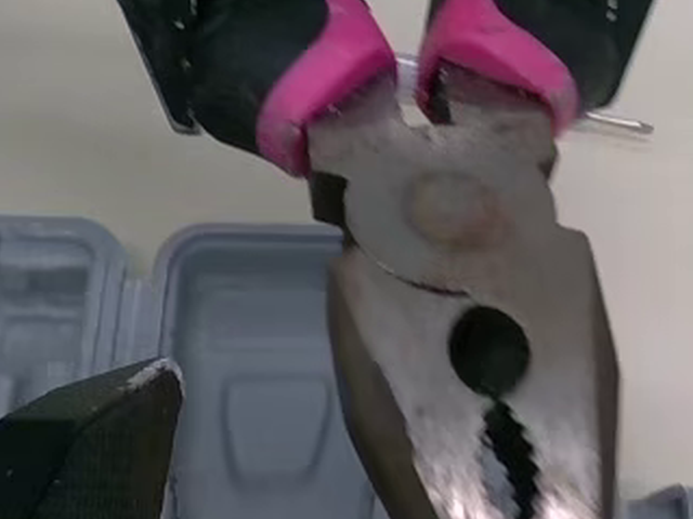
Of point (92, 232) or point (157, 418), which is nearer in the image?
point (157, 418)

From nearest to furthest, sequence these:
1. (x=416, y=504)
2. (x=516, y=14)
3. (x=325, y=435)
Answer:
(x=416, y=504)
(x=516, y=14)
(x=325, y=435)

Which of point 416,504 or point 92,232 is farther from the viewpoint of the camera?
point 92,232

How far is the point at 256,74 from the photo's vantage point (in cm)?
9.1

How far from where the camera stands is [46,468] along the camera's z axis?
2.69 inches

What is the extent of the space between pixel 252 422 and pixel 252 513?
0.024 meters

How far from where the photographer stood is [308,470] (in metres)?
0.213

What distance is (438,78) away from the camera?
9.8 centimetres

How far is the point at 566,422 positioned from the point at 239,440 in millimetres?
151

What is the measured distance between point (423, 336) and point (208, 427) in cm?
14.7

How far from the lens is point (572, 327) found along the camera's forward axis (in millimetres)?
82

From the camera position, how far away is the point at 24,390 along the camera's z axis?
0.732 feet

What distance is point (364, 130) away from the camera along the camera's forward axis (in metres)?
0.091

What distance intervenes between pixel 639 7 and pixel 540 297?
1.56 inches

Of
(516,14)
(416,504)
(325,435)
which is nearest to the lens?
(416,504)

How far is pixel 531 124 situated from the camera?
94 mm

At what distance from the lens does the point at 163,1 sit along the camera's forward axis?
92mm

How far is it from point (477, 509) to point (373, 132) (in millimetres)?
41

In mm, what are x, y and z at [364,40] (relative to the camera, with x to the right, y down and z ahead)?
(2, -23, 92)

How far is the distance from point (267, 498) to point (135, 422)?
130 mm

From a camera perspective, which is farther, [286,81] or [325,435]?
[325,435]

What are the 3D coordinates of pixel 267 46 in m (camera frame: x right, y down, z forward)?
(-0.008, -0.022, 0.091)

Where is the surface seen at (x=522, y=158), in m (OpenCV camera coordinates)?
(0.019, -0.011, 0.092)
